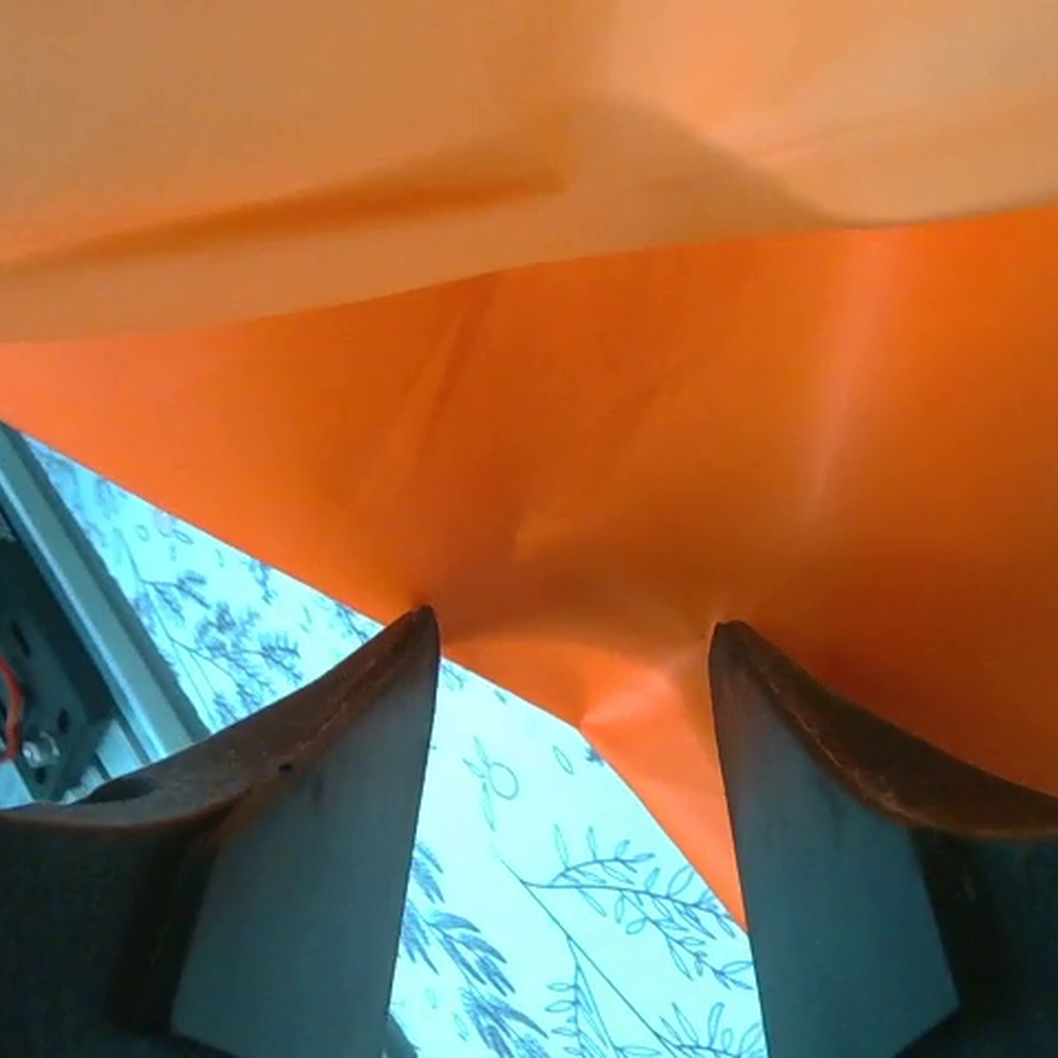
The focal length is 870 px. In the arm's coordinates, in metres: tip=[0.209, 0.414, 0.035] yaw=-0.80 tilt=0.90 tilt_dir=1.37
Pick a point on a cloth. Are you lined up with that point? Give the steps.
Cloth: pixel (583, 530)
Going straight down, the gripper lands at: (591, 629)
Gap right in the picture ≈ 0.000 m
Gap up in the picture ≈ 0.018 m
Picture right, in the arm's axes = (cos(yaw), sin(yaw)) = (cos(-0.80), sin(-0.80)) = (0.697, -0.717)
Picture up, in the arm's axes = (-sin(yaw), cos(yaw)) = (0.717, 0.697)
Move = gap right · picture right + gap up · picture up = 0.000 · (0.697, -0.717) + 0.018 · (0.717, 0.697) = (0.013, 0.013) m
Goal = tip + move = (0.209, 0.414) + (0.013, 0.013) = (0.222, 0.427) m
Length of the move = √(0.013² + 0.013²) = 0.018 m
Lined up (within 0.02 m)? 0.018 < 0.02, so yes
